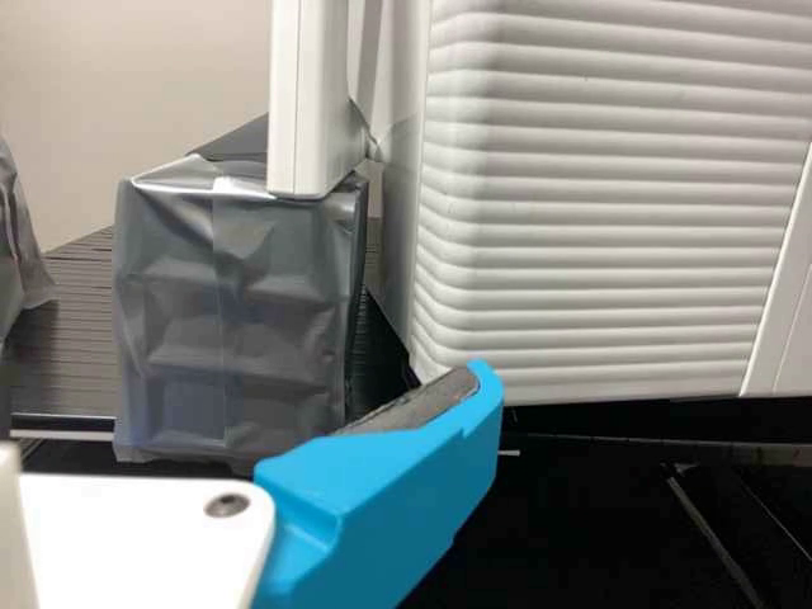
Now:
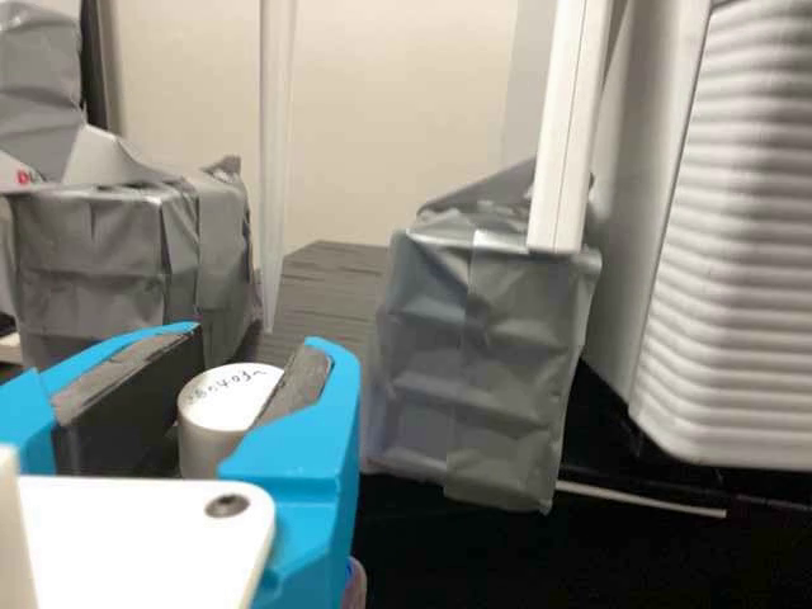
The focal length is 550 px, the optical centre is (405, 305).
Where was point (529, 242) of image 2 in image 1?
[270, 186]
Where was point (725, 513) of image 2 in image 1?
[519, 452]
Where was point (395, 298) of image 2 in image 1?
[133, 261]
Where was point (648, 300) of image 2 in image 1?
[415, 245]
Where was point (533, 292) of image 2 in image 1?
[287, 243]
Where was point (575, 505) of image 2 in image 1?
hidden
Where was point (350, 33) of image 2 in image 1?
out of view
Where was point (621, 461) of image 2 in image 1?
hidden
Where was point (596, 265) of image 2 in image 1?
[349, 210]
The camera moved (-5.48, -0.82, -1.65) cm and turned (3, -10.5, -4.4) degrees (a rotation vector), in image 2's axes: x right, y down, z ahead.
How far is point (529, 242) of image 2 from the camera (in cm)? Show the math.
Same point in image 1: (270, 186)
Lens distortion: small
Corrected for the turn = (270, 186) rotated by (-3, 10.5, 4.4) degrees = (382, 213)
Shift in x = 382 − 529 = -147 px
Pixels from centre = 382 − 405 = -23 px
Depth = (focal length × move right − pixels from centre × move ahead) / shift = (550 × (-5.48) − (-23) × (-1.65)) / (-147) = (-3014 − 37.95) / (-147) = -3051.95 / (-147) = 20.8 cm
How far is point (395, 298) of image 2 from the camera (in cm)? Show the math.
Same point in image 1: (133, 261)
Lens distortion: small
Corrected for the turn = (133, 261) rotated by (-3, 10.5, 4.4) degrees = (253, 276)
Shift in x = 253 − 395 = -142 px
Pixels from centre = 253 − 405 = -152 px
Depth = (focal length × move right − pixels from centre × move ahead) / shift = (550 × (-5.48) − (-152) × (-1.65)) / (-142) = (-3014 − 250.8) / (-142) = -3264.8 / (-142) = 23.0 cm
